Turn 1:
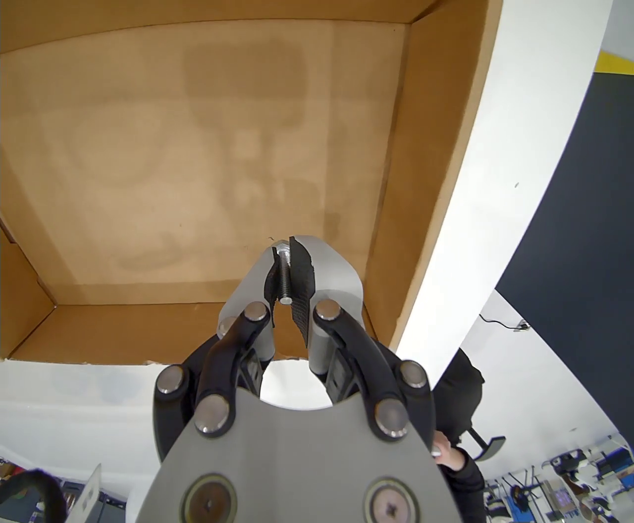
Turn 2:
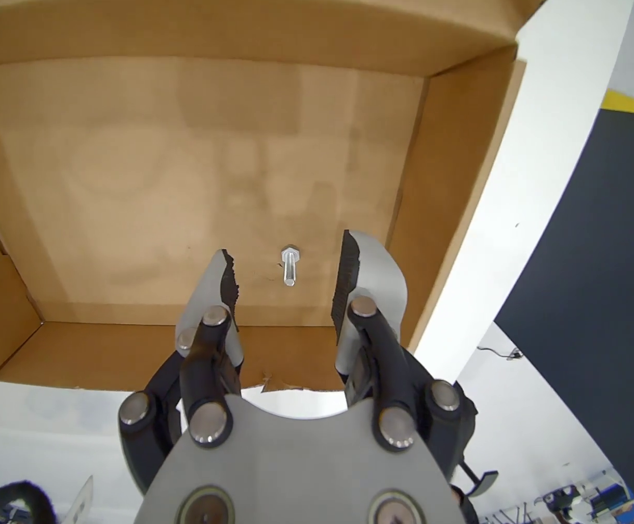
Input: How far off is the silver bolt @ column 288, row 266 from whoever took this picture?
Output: 17.8 centimeters
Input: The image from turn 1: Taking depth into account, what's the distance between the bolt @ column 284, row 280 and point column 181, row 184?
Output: 10.6 centimeters
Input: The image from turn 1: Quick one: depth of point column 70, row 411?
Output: 35.6 centimeters
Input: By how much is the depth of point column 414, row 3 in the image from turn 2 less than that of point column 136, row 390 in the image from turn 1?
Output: 24.0 centimeters
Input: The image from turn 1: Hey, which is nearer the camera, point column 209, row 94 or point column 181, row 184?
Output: point column 209, row 94
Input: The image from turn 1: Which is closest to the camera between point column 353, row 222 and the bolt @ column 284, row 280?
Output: the bolt @ column 284, row 280
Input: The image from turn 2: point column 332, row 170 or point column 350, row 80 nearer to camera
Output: point column 350, row 80
